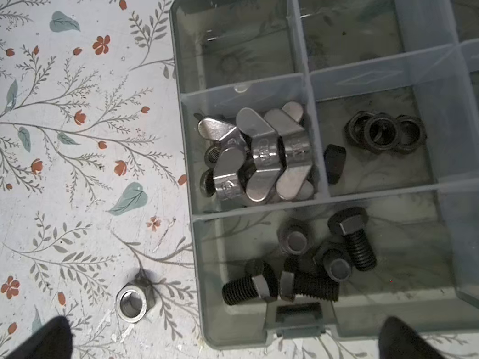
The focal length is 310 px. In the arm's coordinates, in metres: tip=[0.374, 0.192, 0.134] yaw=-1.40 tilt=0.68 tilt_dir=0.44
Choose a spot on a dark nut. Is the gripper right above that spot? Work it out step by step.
Dark nut: at (335, 154)
Where the gripper would land: (256, 274)
Gap right in the image ≈ 0.050 m
Gap up in the image ≈ 0.068 m
Image right, in the arm's axes = (cos(yaw), sin(yaw)) = (cos(-1.40), sin(-1.40)) = (0.170, -0.985)
Image up, in the arm's axes = (-sin(yaw), cos(yaw)) = (0.985, 0.170)
Move = gap right · image right + gap up · image up = 0.050 · (0.170, -0.985) + 0.068 · (0.985, 0.170) = (0.075, -0.038) m
Goal = tip + move = (0.374, 0.192) + (0.075, -0.038) = (0.449, 0.154) m
Distance to move = √(0.075² + (-0.038)²) = 0.084 m
Lined up (within 0.02 m)? 0.084 ≥ 0.02, so no
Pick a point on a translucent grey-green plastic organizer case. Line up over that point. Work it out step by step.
Translucent grey-green plastic organizer case: at (445, 282)
Where the gripper would land: (256, 274)
Gap right in the image ≈ 0.113 m
Gap up in the image ≈ -0.004 m
Image right, in the arm's axes = (cos(yaw), sin(yaw)) = (cos(-1.40), sin(-1.40)) = (0.170, -0.985)
Image up, in the arm's axes = (-sin(yaw), cos(yaw)) = (0.985, 0.170)
Move = gap right · image right + gap up · image up = 0.113 · (0.170, -0.985) + (-0.004) · (0.985, 0.170) = (0.015, -0.112) m
Goal = tip + move = (0.374, 0.192) + (0.015, -0.112) = (0.389, 0.080) m
Distance to move = √(0.015² + (-0.112)²) = 0.113 m
Lined up before moving (within 0.02 m)? 0.113 ≥ 0.02, so no
